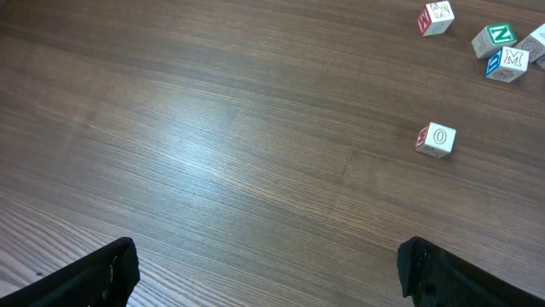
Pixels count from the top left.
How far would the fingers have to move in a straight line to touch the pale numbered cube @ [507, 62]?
42.7cm.
